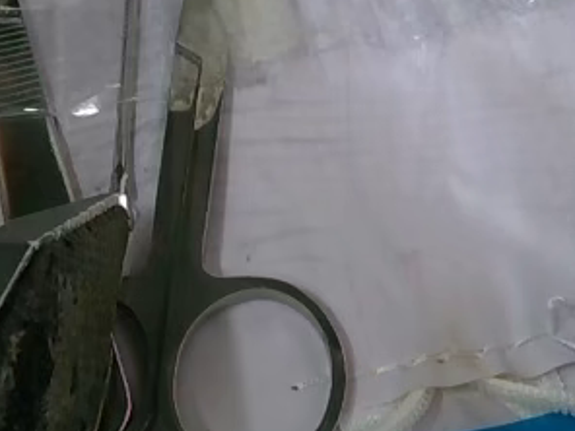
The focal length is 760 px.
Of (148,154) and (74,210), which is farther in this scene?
(148,154)

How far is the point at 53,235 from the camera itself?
0.256ft

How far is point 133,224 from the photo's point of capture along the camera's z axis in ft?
0.338

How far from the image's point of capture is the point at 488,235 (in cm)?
10.1

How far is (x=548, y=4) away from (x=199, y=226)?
0.071 meters

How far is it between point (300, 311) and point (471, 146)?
3.7cm

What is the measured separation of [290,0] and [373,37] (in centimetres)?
1.8

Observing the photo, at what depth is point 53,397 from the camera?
0.074 metres

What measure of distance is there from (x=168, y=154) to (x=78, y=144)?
0.54 inches

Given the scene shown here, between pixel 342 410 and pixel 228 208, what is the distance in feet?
0.108

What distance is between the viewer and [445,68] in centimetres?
12.1

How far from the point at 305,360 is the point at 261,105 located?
44 millimetres

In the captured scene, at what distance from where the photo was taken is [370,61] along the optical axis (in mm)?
124

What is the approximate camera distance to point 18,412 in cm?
6.7

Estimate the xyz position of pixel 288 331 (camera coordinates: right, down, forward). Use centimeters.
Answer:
(0.0, 1.4, 9.5)

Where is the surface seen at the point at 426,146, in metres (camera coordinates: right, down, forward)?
(0.020, -0.010, 0.112)

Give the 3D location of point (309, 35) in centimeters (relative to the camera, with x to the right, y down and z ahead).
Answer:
(0.4, -3.1, 12.9)

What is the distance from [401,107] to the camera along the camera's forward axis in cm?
11.8

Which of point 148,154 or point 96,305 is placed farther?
point 148,154

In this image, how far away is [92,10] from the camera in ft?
0.439
